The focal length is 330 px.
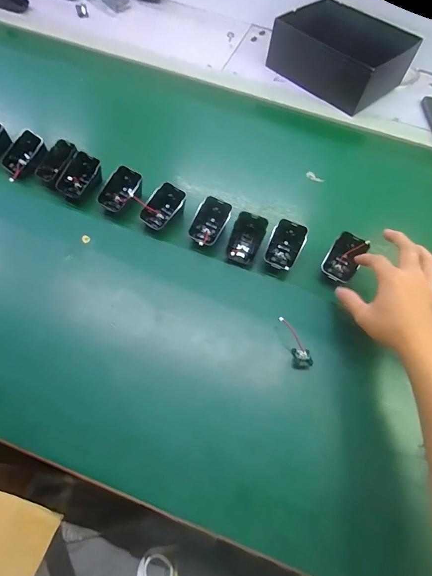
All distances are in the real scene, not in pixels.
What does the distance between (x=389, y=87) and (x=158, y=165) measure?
0.642 m

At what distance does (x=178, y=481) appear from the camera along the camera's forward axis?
348 mm

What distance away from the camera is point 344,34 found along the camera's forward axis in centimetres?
73.4

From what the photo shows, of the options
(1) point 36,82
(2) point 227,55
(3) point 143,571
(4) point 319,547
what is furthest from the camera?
(1) point 36,82

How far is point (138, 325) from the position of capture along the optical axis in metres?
0.424

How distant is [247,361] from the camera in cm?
40.2

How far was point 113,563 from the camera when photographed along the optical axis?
0.419 m

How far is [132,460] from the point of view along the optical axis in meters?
0.357

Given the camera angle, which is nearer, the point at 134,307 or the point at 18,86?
the point at 134,307

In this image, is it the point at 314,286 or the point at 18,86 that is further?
the point at 18,86

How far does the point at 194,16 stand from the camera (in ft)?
2.646

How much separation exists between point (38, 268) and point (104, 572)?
15.74 inches

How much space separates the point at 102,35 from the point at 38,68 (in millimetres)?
221

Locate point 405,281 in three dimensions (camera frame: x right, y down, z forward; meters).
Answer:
(0.199, -0.006, 0.359)

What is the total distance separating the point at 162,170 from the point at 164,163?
0.037 meters

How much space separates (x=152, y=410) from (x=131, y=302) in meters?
0.140

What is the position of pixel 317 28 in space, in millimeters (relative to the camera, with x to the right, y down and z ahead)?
(217, -559, 743)

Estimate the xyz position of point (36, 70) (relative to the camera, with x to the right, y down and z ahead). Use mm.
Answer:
(-459, -553, 855)

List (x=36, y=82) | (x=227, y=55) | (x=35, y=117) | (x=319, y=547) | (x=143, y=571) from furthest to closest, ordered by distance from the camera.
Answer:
(x=35, y=117), (x=36, y=82), (x=227, y=55), (x=143, y=571), (x=319, y=547)

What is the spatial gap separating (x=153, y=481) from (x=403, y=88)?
875 millimetres

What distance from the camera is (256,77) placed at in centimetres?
71.9

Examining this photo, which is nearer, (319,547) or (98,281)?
(319,547)

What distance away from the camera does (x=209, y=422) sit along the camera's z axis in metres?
0.373
